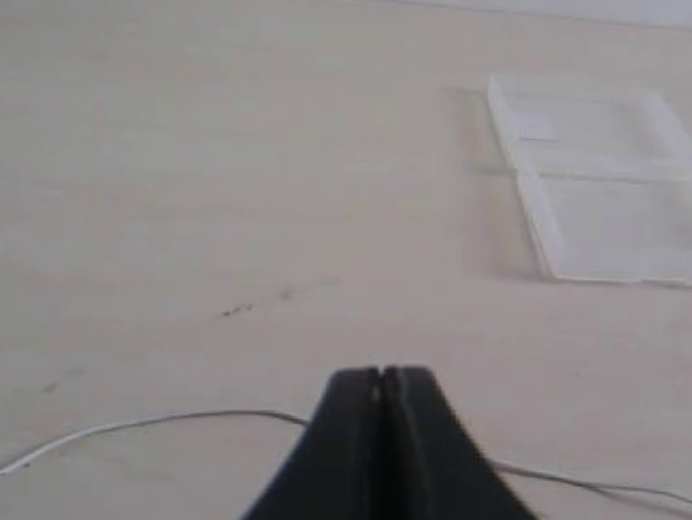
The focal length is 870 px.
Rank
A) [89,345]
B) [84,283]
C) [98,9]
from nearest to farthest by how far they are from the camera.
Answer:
[89,345], [84,283], [98,9]

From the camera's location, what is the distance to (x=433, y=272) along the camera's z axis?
415mm

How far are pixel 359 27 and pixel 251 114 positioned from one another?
150mm

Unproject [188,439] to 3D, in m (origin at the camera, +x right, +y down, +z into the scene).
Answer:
(-0.057, 0.065, 0.327)

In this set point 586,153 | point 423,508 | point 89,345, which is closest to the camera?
point 423,508

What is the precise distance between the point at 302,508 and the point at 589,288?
1.165 ft

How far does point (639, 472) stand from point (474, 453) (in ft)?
0.879

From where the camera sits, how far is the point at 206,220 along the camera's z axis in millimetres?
427

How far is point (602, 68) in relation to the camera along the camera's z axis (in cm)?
60.6

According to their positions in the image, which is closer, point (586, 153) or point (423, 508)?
point (423, 508)

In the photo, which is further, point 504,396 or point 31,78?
point 31,78

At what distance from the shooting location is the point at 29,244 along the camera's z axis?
0.401 metres

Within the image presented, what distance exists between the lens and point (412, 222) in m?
0.442

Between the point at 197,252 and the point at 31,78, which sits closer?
the point at 197,252

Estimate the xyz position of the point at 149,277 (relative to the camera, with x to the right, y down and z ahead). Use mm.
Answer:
(-87, 8, 392)

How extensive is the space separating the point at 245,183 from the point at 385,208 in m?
0.074

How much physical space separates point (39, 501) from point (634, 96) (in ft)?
1.456

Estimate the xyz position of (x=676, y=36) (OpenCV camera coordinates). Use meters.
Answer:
(0.256, -0.173, 0.661)

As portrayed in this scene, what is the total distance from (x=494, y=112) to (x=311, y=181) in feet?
0.472

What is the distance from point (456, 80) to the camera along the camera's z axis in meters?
0.569

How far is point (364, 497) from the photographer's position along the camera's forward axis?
0.281 feet

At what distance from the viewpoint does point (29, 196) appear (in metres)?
0.429

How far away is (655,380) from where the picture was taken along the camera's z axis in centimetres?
37.3
